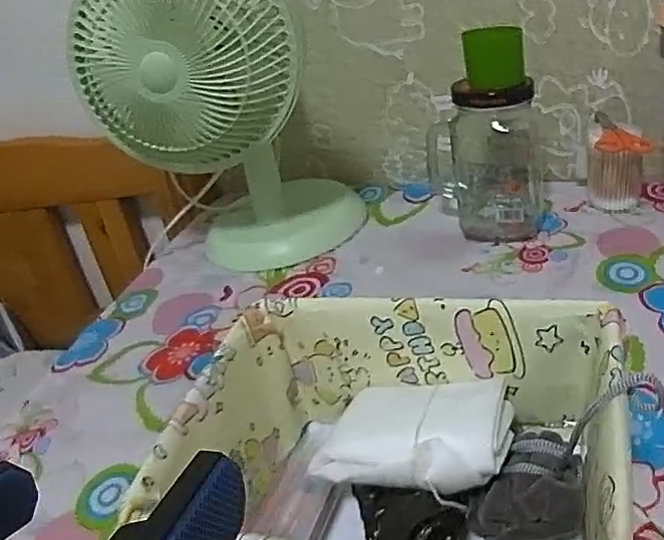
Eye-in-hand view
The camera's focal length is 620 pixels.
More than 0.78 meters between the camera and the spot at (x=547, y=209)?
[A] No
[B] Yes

A

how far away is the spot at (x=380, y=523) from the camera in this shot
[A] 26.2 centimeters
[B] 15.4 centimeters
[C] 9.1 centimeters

A

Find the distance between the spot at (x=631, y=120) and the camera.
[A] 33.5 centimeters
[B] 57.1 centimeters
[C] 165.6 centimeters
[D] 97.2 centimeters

B

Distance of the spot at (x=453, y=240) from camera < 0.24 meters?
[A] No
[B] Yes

A

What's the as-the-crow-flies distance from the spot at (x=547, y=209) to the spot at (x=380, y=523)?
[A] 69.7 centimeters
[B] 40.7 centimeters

B

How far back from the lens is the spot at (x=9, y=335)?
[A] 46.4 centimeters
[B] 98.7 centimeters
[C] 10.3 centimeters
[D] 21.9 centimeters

B

